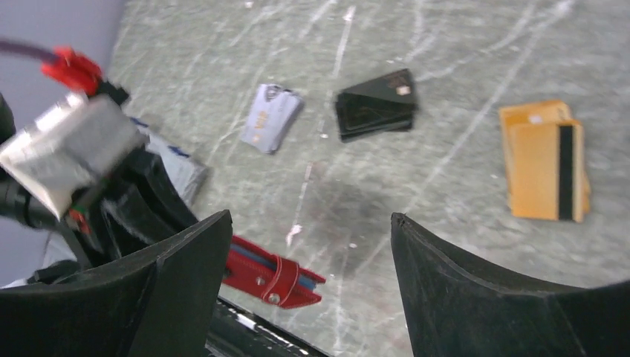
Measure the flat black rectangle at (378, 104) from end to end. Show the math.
True span ≈ 9.8 cm
Edges: (337, 112), (417, 97)
Span in pixels = sqrt((417 - 337)^2 + (112 - 97)^2) = 81 px
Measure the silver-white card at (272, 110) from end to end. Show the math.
True span ≈ 9.0 cm
Edges: (255, 147), (284, 88)
Span in pixels = sqrt((284 - 255)^2 + (147 - 88)^2) = 66 px
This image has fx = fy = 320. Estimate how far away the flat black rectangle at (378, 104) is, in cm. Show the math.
Depth = focal length * true span / span in pixels = 320 * 9.8 / 81 = 38.7 cm
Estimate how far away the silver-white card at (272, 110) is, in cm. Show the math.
Depth = focal length * true span / span in pixels = 320 * 9.0 / 66 = 43.6 cm
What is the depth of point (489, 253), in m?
0.326
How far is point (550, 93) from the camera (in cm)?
31.8
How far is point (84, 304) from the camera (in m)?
0.058
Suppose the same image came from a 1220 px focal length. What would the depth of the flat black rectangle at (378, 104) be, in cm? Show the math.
Depth = focal length * true span / span in pixels = 1220 * 9.8 / 81 = 147.6 cm
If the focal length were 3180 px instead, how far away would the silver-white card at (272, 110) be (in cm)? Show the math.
Depth = focal length * true span / span in pixels = 3180 * 9.0 / 66 = 433.6 cm
